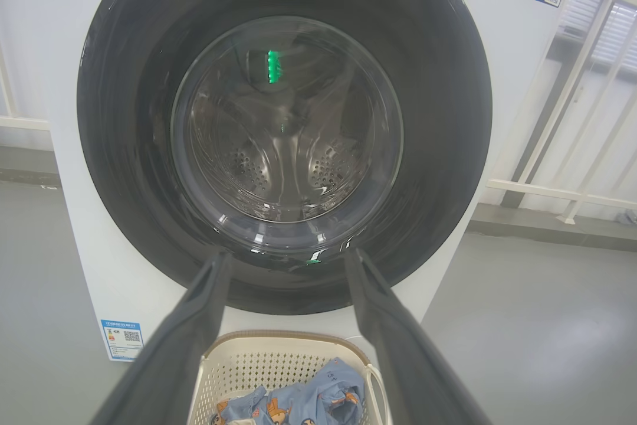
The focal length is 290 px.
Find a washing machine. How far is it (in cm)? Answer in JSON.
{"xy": [279, 128], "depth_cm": 38.4}
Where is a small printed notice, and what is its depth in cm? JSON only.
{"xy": [122, 332], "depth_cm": 48.6}
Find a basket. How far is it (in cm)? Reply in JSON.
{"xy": [271, 359], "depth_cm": 50.7}
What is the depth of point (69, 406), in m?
0.459
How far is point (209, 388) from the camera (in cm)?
46.4
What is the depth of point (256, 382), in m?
0.519
